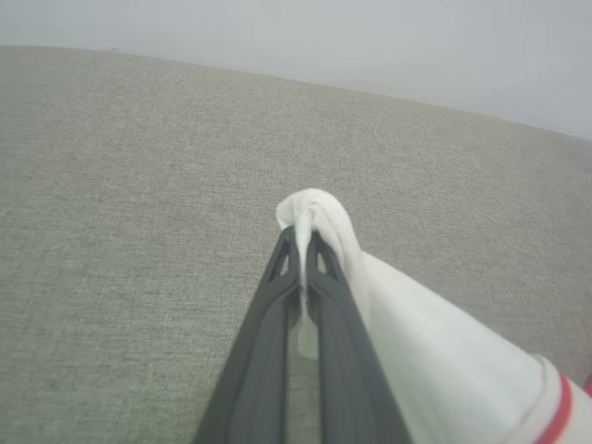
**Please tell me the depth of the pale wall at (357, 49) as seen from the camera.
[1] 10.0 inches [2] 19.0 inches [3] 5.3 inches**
2

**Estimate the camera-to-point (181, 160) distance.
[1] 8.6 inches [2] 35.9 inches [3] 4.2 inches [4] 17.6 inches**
1

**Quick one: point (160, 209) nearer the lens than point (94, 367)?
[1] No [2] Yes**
1

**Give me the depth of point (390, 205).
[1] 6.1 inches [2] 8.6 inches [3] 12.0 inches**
2

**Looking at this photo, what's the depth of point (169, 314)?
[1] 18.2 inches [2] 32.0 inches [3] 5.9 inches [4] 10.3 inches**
3

